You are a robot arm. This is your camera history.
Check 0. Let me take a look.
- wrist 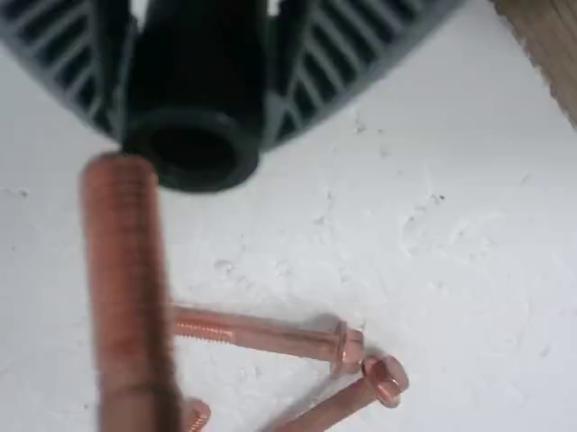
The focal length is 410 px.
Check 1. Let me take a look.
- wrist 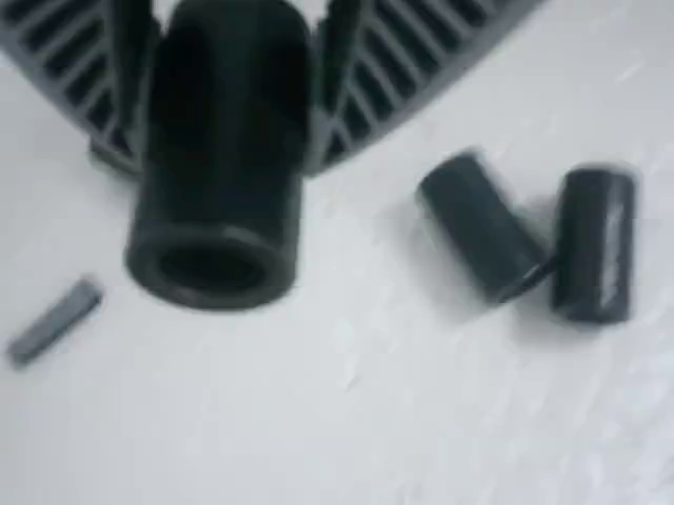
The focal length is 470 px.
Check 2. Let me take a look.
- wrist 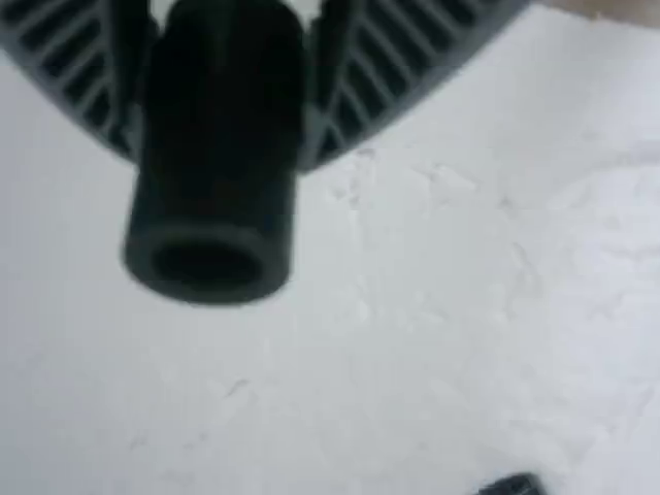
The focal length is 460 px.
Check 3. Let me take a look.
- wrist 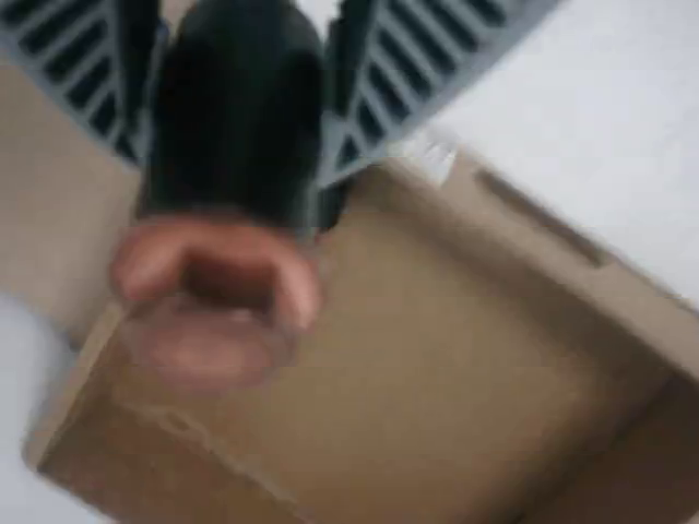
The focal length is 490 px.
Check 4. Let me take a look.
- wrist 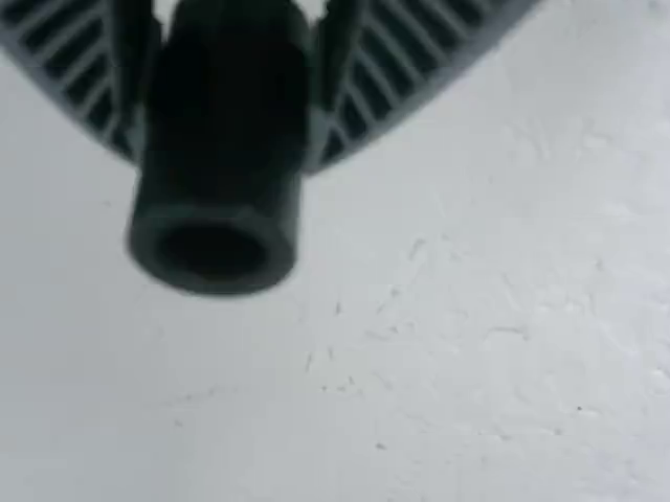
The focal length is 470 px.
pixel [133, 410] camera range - 24.7 cm
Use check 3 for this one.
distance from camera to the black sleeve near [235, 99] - 8.3 cm
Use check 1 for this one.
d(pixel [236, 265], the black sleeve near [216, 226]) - 1.3 cm
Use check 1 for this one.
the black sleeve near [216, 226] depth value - 6.2 cm
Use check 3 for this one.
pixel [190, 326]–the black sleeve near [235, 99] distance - 3.9 cm
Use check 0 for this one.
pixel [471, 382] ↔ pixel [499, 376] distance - 1.3 cm
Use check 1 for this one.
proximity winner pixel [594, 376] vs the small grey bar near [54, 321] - the small grey bar near [54, 321]
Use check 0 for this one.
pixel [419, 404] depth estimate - 19.4 cm
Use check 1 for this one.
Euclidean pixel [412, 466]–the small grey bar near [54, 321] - 19.4 cm
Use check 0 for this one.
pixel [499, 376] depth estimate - 19.3 cm
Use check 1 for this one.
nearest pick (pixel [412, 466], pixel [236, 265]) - pixel [236, 265]
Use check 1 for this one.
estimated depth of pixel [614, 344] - 25.1 cm
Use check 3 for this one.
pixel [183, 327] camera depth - 7.2 cm
